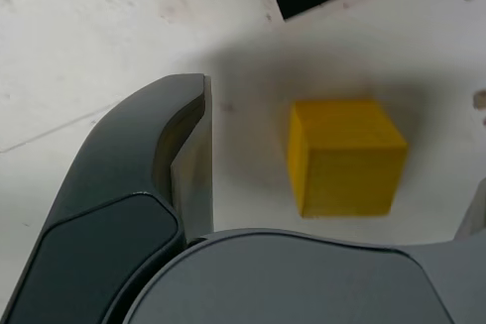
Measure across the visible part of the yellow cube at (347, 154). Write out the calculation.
Real size ≈ 5.4 cm
Edges: (347, 99), (347, 216)
Size in the image = 216 - 99 = 117 px
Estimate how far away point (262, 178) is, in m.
0.212
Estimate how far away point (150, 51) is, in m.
0.173
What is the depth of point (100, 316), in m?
0.059
